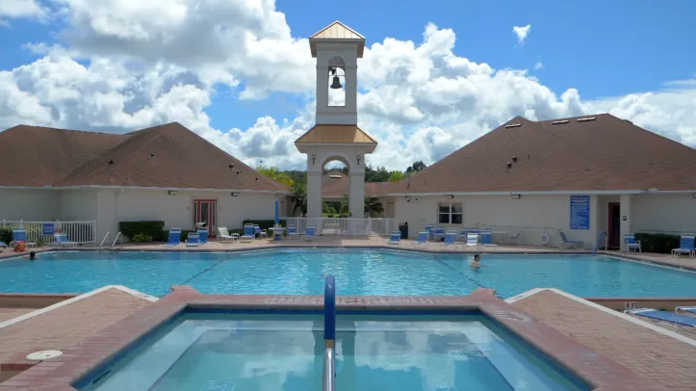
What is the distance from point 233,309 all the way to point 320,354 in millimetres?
2373

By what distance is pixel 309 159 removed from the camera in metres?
26.8

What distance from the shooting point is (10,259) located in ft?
59.9

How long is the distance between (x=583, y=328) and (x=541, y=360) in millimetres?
2018

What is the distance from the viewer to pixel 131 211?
24074 mm

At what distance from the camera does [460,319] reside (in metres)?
8.70

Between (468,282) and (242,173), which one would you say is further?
(242,173)

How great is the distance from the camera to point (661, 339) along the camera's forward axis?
7.12 metres

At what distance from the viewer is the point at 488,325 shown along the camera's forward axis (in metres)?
8.29

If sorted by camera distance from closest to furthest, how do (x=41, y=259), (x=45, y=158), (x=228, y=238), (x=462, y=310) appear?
(x=462, y=310), (x=41, y=259), (x=228, y=238), (x=45, y=158)

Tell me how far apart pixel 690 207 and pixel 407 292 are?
16443mm

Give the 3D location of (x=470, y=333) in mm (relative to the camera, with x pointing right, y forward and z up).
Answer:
(2010, 8048, -2272)

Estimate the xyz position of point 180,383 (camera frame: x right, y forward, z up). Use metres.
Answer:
(-2.09, 6.07, -2.35)

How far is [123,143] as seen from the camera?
29782 millimetres

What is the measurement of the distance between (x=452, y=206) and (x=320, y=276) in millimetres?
13953

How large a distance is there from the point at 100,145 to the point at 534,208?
26.1 m

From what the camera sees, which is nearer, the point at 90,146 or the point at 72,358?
the point at 72,358

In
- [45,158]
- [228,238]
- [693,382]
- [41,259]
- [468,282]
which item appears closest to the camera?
[693,382]

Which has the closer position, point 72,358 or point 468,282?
point 72,358

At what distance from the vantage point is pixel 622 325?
801 cm

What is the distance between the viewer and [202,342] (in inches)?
299

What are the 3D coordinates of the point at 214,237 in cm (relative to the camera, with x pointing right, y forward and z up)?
(-740, 2696, -232)

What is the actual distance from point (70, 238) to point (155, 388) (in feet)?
65.0
